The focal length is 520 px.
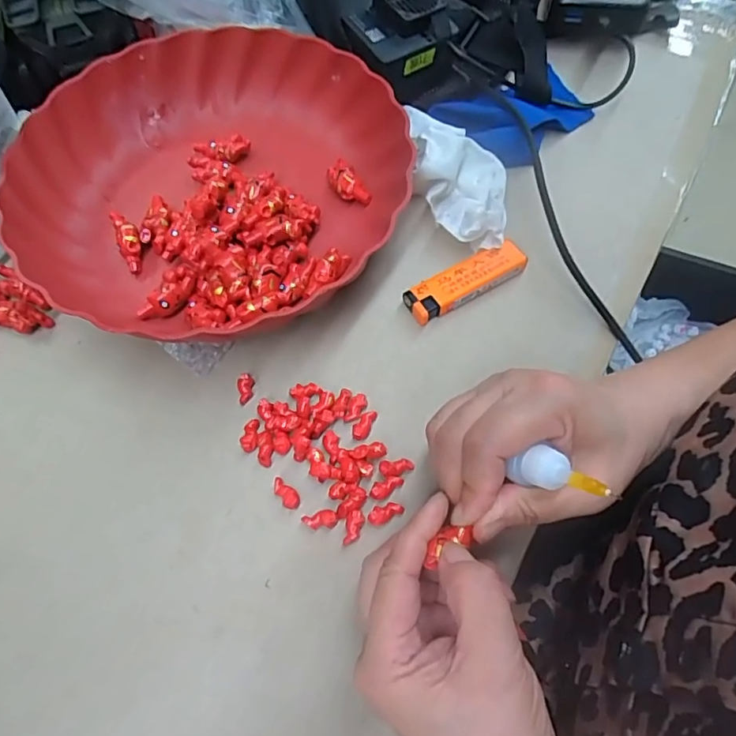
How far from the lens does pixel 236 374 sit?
309 mm

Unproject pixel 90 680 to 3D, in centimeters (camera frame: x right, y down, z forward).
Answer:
(-12.9, 14.5, 23.8)

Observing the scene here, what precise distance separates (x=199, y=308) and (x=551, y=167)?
0.271 m

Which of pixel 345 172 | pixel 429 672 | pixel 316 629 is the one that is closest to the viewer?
pixel 429 672

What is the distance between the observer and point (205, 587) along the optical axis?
0.259 metres

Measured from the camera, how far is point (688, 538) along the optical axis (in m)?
0.203

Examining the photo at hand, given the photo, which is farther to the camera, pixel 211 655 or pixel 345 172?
pixel 345 172

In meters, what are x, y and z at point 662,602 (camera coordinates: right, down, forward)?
(0.110, 0.088, 0.194)

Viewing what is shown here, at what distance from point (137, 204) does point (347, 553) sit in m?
0.282

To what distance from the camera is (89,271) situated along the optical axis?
0.334 metres

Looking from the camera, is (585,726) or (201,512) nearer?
(585,726)

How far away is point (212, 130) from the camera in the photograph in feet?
1.295

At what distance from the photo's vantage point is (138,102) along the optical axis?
0.388 meters

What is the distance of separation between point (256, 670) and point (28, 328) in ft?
0.800

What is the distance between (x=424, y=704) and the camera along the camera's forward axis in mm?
187

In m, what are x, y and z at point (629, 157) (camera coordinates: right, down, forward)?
(0.194, -0.156, 0.388)

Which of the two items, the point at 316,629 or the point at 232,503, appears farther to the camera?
the point at 232,503

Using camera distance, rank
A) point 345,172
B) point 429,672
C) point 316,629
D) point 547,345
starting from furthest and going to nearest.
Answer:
point 345,172 → point 547,345 → point 316,629 → point 429,672

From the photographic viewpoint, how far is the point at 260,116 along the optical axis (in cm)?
39.0

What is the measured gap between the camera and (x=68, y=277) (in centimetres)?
31.8

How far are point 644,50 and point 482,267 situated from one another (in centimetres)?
26.9

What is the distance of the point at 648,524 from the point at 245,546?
19.0 centimetres

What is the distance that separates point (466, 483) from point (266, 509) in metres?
0.112
